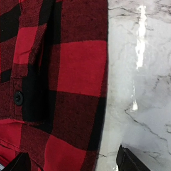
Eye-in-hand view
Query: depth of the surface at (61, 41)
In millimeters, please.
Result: 110 millimeters
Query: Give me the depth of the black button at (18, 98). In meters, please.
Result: 0.114 meters
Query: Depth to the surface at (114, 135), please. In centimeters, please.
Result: 10.1 centimeters
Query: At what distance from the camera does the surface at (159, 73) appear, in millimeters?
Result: 88 millimeters
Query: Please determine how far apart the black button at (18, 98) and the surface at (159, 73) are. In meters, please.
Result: 0.112 meters
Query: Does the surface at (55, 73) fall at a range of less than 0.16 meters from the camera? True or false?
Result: true
